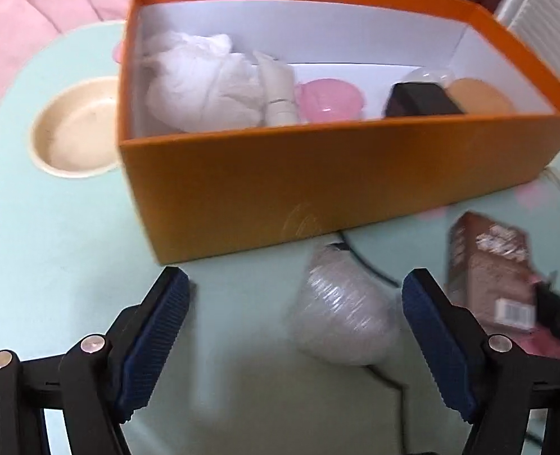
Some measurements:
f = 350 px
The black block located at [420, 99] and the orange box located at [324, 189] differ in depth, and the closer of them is the orange box.
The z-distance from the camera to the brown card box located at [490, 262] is 0.129m.
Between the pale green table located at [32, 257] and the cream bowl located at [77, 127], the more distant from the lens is the cream bowl.
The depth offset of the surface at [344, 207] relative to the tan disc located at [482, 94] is -0.050m.
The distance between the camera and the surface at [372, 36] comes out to 0.203m.
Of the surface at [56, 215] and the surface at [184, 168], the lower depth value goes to the surface at [184, 168].
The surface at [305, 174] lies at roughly 0.106m from the camera.
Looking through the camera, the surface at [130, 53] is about 0.104m away.
